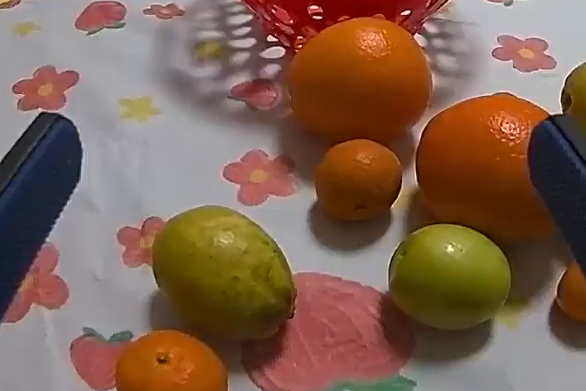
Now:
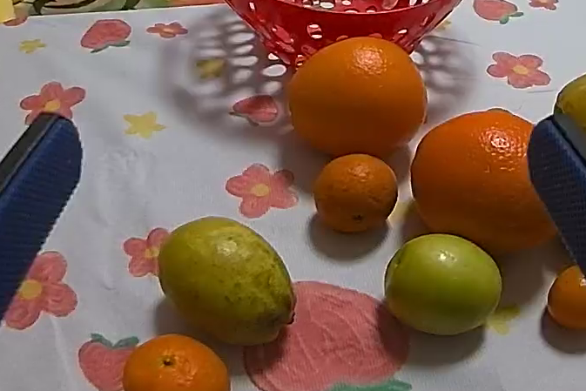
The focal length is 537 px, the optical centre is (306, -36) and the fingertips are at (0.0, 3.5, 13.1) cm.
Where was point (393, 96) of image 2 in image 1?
[396, 79]
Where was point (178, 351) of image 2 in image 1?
[174, 347]
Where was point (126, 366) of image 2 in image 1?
[119, 362]
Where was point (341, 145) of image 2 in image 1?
[343, 130]
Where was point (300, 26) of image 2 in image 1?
[301, 7]
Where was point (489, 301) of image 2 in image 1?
[498, 294]
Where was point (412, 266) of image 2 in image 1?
[417, 258]
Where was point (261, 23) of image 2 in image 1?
[260, 3]
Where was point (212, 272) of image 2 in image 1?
[208, 264]
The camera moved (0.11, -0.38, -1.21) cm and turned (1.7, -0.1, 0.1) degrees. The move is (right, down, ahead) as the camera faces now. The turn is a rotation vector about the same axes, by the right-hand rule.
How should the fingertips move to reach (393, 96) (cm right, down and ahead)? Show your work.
Match in image 1: (396, 79)
Lens distortion: small
Without the rotation = (396, 79) rotated by (-1.7, 0.1, -0.1) degrees = (398, 96)
Parallax in x = 398 - 393 = 5 px, too small to triangulate
Depth ≈ 29.9 cm
Right of the camera ≈ 4.9 cm
Down from the camera ≈ 7.6 cm
From the fingertips = (right, down, depth) - fingertips = (4.9, 7.6, 29.9) - (0.0, 3.5, 13.1) = (4.9, 4.1, 16.8) cm
Between the fingers? no
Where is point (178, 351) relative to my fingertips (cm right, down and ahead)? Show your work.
Match in image 1: (174, 347)
Lens distortion: too large to triangulate
Depth ≈ 17.3 cm
Right of the camera ≈ -5.2 cm
Down from the camera ≈ 15.8 cm
From the fingertips = (right, down, depth) - fingertips = (-5.2, 15.8, 17.3) - (0.0, 3.5, 13.1) = (-5.2, 12.3, 4.2) cm
Between the fingers? no
